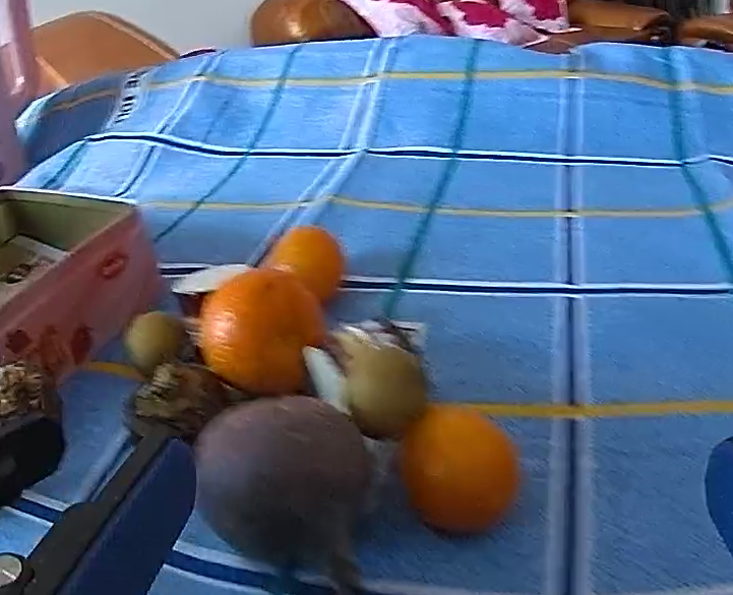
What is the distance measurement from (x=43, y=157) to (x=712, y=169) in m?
0.57

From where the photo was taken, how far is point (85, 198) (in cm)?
30.8

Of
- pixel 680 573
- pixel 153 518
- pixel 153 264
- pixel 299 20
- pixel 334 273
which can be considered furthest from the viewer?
pixel 299 20

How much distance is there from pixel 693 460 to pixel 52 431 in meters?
0.19

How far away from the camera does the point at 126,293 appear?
28.2 cm

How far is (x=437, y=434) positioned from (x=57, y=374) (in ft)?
0.57

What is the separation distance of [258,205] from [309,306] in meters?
0.17

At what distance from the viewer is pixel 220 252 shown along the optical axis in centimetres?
33.6

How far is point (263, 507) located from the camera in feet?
0.49

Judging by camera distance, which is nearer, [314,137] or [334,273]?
[334,273]

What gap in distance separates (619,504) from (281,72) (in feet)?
1.43

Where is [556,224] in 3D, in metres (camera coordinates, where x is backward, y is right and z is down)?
(-0.322, 0.101, -0.039)

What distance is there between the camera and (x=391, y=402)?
178 mm

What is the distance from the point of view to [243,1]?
2.47m

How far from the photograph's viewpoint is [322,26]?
232.5 centimetres

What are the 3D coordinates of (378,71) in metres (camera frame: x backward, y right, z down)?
(-0.471, 0.007, -0.177)

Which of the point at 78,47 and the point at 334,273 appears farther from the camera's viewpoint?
the point at 78,47

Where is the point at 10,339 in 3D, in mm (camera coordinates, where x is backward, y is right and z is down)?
(-223, -145, 19)

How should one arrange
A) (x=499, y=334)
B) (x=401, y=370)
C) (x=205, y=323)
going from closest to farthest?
1. (x=401, y=370)
2. (x=205, y=323)
3. (x=499, y=334)

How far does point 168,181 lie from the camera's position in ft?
1.44

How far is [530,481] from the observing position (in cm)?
18.5

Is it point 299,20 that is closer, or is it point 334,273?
point 334,273

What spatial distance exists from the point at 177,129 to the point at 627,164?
339 mm
